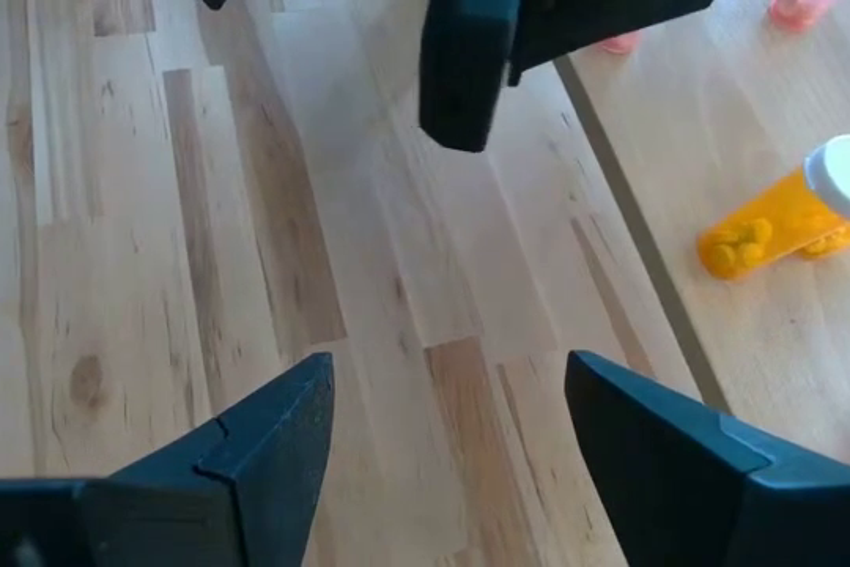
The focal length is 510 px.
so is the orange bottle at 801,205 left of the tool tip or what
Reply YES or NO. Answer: NO.
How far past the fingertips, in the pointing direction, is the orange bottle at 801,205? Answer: Around 6.6cm.
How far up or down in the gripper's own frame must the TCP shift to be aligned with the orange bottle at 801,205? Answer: Up 2.2cm.
